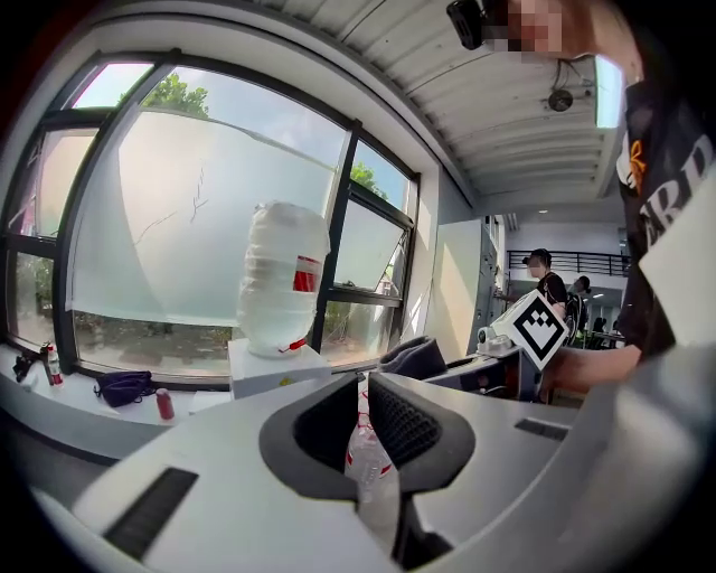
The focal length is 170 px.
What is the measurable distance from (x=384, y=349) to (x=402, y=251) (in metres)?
1.078

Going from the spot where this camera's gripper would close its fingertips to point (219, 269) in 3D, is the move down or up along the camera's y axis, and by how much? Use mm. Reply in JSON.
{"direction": "up", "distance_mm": 164}

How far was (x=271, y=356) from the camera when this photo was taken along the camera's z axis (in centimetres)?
46.9

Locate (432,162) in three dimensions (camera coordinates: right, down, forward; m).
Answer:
(0.797, -1.386, 1.521)

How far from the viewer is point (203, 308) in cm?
74.9

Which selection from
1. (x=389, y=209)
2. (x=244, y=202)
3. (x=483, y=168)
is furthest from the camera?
(x=483, y=168)

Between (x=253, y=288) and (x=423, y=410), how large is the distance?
484 millimetres

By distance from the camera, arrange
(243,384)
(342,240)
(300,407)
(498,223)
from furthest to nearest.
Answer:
(498,223)
(342,240)
(243,384)
(300,407)

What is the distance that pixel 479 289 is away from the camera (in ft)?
3.960

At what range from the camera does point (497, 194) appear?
199.7 centimetres

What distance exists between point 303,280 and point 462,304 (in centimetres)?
129.1

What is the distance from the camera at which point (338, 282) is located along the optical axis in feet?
4.153

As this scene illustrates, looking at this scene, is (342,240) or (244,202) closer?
(244,202)

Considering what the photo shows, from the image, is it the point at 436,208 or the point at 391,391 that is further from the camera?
the point at 436,208

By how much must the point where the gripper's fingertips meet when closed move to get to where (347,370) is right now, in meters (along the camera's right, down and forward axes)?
(-0.114, 0.656, 1.259)

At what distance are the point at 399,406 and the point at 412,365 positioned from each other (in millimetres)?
108

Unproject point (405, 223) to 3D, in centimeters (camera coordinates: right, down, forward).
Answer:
(46.6, -66.8, 162.5)

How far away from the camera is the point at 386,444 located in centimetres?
7.9

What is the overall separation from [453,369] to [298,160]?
4.582 ft

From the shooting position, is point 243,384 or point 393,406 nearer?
point 393,406

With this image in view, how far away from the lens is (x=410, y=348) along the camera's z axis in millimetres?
186

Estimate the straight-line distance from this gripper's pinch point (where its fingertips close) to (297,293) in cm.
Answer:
40.9

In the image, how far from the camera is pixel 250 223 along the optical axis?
0.867 metres

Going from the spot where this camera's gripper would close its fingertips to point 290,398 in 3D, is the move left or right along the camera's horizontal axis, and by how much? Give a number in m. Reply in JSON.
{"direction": "left", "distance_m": 0.042}

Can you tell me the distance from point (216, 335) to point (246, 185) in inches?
36.36

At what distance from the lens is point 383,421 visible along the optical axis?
3.34 inches

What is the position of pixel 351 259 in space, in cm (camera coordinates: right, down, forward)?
(-6.2, -23.5, 132.0)
